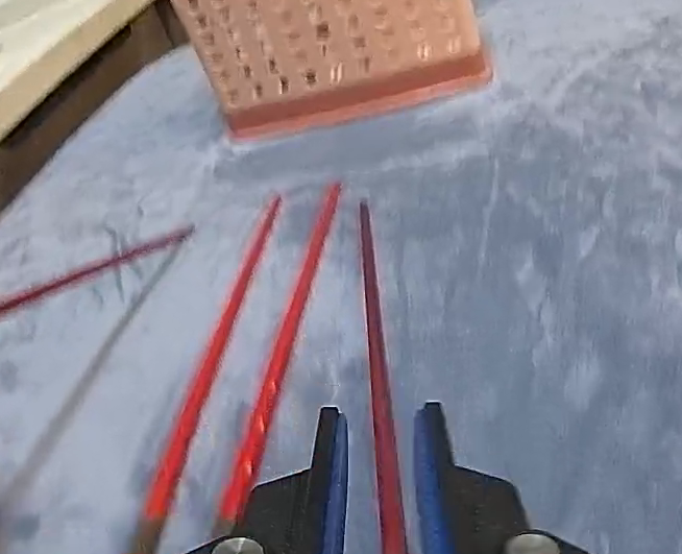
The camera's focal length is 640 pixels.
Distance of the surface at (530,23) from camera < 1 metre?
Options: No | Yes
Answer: Yes
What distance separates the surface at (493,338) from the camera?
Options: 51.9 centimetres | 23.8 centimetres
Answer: 23.8 centimetres
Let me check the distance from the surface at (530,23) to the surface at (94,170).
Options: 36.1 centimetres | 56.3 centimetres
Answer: 36.1 centimetres
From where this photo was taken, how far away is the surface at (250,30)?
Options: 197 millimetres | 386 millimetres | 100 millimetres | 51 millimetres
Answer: 386 millimetres
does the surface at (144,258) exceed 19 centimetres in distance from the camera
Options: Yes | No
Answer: Yes
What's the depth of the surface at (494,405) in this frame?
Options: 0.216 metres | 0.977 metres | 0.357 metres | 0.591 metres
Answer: 0.216 metres
